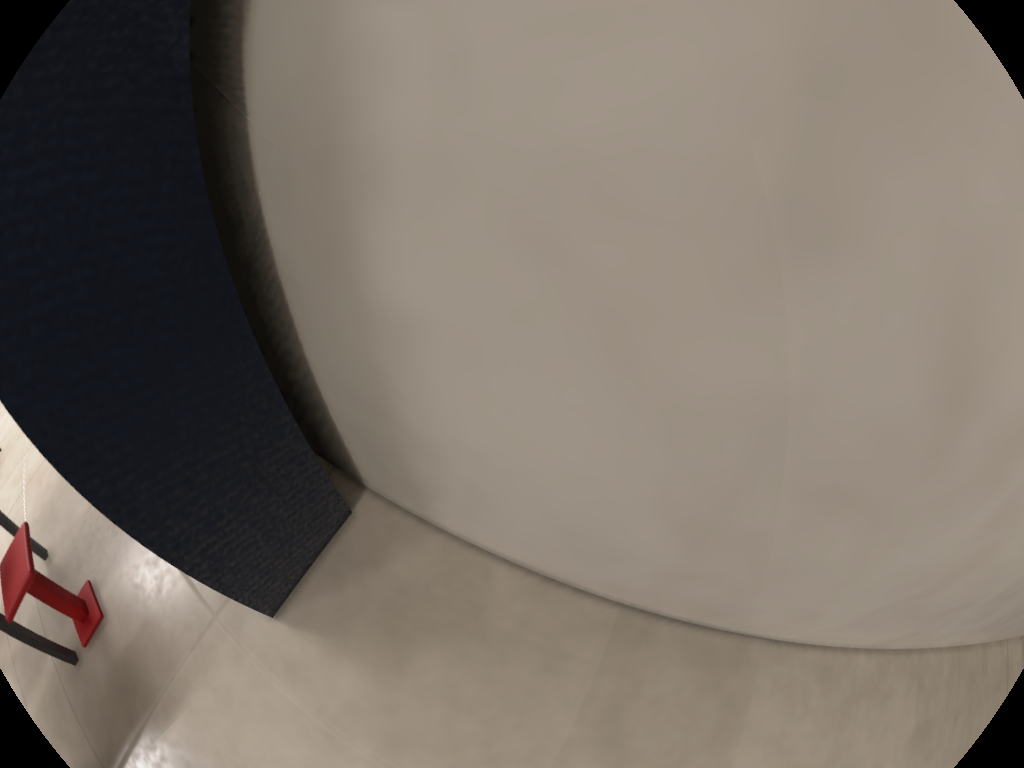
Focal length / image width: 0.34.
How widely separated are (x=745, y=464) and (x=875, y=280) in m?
0.318

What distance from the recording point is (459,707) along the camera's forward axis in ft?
2.328

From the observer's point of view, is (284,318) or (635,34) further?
(284,318)

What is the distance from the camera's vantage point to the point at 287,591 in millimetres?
881

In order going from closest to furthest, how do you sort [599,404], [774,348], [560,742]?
1. [774,348]
2. [599,404]
3. [560,742]

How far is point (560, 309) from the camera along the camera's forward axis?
1.390ft

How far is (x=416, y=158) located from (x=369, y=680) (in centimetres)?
126.9

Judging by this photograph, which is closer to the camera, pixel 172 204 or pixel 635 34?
pixel 635 34

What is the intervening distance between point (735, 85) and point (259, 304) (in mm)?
1066

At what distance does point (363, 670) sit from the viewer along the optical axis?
757mm

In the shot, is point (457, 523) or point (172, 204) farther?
point (457, 523)

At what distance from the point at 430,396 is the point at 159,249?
0.595 metres

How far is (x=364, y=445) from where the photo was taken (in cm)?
98.4

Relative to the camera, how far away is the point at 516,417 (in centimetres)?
58.9

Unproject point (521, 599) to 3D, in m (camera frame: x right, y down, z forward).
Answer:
(0.030, 0.689, 0.984)

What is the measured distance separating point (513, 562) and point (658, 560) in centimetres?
53.8

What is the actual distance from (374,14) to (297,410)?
1197 mm

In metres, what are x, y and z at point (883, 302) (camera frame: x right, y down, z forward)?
(0.396, -0.087, 0.218)

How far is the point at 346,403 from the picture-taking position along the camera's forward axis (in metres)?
0.861

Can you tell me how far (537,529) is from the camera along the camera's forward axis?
83.2 cm

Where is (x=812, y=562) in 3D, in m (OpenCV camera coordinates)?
(0.639, 0.380, 0.488)

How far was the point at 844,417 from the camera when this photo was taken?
313mm

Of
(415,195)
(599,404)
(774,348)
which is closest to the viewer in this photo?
(774,348)
